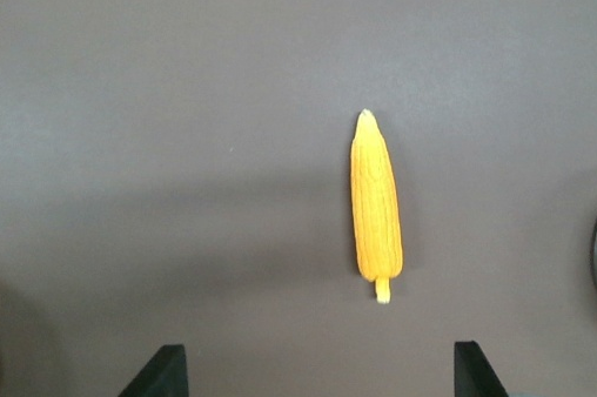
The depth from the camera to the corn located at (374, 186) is 47 cm.
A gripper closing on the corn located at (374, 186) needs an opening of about 5 cm.
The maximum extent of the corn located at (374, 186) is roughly 21 cm.
